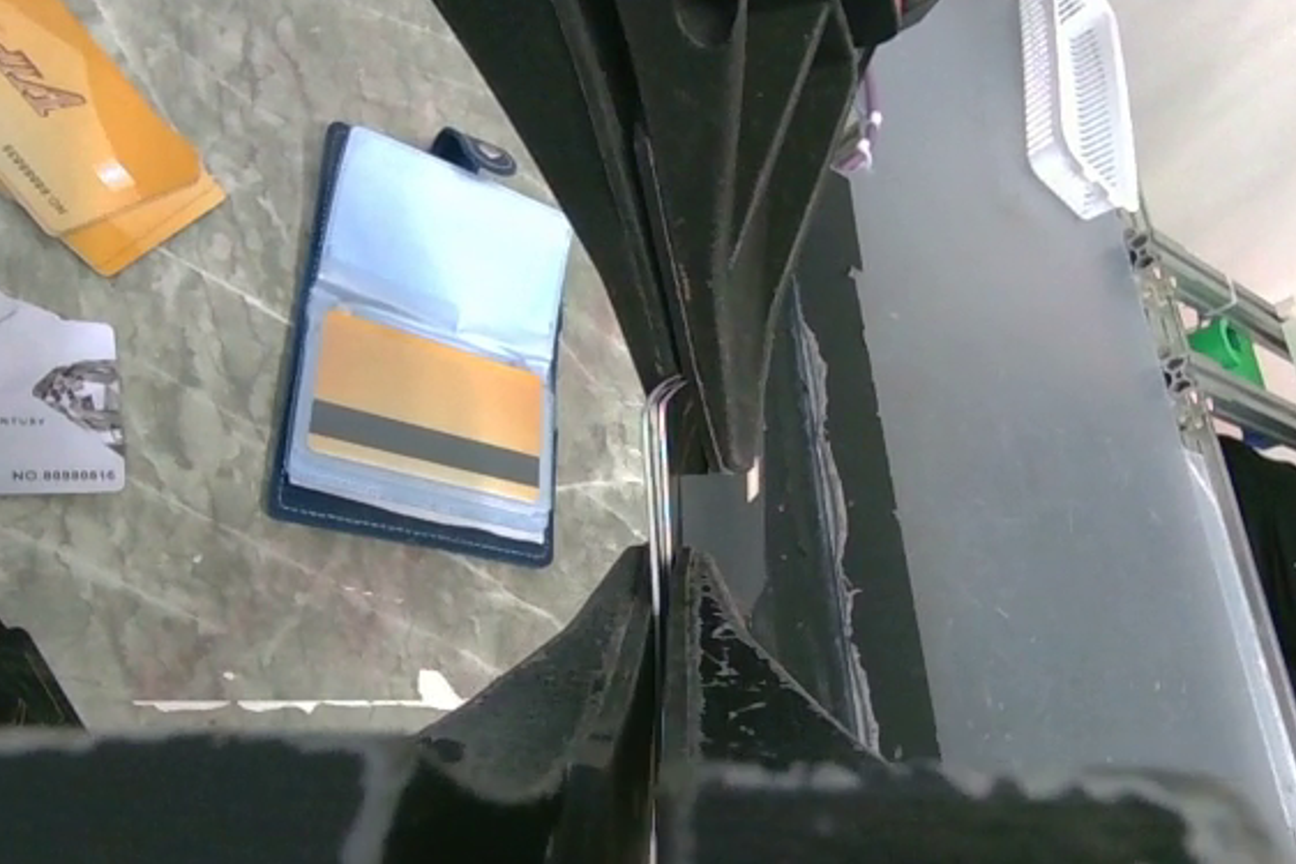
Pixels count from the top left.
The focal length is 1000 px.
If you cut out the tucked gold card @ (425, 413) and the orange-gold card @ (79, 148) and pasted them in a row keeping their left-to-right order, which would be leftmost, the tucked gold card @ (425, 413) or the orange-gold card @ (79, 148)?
the orange-gold card
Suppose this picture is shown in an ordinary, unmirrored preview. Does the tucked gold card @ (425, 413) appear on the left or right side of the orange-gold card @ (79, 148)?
right
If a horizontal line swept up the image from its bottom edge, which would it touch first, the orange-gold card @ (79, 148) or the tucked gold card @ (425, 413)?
the tucked gold card
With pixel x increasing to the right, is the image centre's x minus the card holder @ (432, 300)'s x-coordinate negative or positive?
positive
